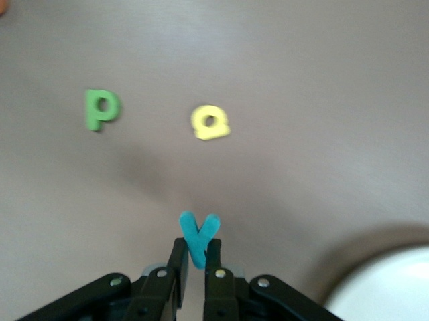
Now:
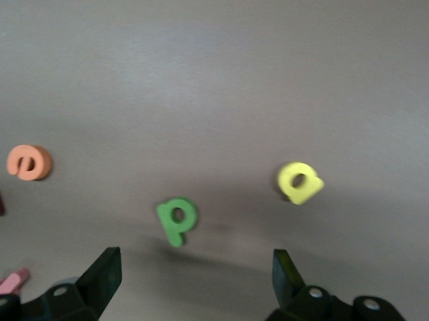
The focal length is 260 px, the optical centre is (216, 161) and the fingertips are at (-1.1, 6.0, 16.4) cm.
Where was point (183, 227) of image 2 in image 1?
[103, 116]
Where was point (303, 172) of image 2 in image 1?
[215, 116]
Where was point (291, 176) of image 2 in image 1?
[205, 116]
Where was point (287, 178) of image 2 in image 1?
[201, 116]
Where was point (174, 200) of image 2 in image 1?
[104, 91]
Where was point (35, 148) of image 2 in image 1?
out of view
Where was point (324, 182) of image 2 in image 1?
[229, 131]
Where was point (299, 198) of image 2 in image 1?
[204, 135]
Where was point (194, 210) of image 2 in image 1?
[117, 106]
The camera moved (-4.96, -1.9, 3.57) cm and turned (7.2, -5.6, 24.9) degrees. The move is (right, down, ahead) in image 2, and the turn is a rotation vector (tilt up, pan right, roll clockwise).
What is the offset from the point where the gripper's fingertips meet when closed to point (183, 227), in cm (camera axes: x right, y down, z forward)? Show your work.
Match in image 1: (103, 116)
Lens distortion: small
Corrected for the turn = (103, 116) rotated by (-7.2, 5.6, -24.9) degrees = (130, 193)
Parallax in x = 130 - 183 = -53 px
Pixels from centre = 130 - 216 = -86 px
Depth = (focal length * move right - pixels from centre * move ahead) / parallax = (260 * (-4.96) - (-86) * 3.57) / (-53) = (-1289.6 - (-307.02)) / (-53) = -982.58 / (-53) = 18.5 cm
Right of the camera = (x - centre x) * depth / focal length = (183 - 216) * 18.5 / 260 = -2.3 cm
Down from the camera = (y - centre y) * depth / focal length = (227 - 161) * 18.5 / 260 = 4.7 cm
From the fingertips = (right, down, depth) - fingertips = (-2.3, 4.7, 18.5) - (-1.1, 6.0, 16.4) = (-1.2, -1.3, 2.1) cm
Would the fingertips close on that exact spot? no
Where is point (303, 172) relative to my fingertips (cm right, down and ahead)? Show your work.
Match in image 1: (215, 116)
Lens distortion: small
Corrected for the turn = (215, 116) rotated by (-7.2, 5.6, -24.9) degrees = (228, 147)
Parallax in x = 228 - 303 = -75 px
Pixels from centre = 228 - 216 = 12 px
Depth = (focal length * move right - pixels from centre * move ahead) / parallax = (260 * (-4.96) - 12 * 3.57) / (-75) = (-1289.6 - 42.84) / (-75) = -1332.44 / (-75) = 17.8 cm
Right of the camera = (x - centre x) * depth / focal length = (303 - 216) * 17.8 / 260 = 6.0 cm
Down from the camera = (y - centre y) * depth / focal length = (172 - 161) * 17.8 / 260 = 0.8 cm
From the fingertips = (right, down, depth) - fingertips = (6.0, 0.8, 17.8) - (-1.1, 6.0, 16.4) = (7.1, -5.2, 1.4) cm
Would the fingertips close on that exact spot? no
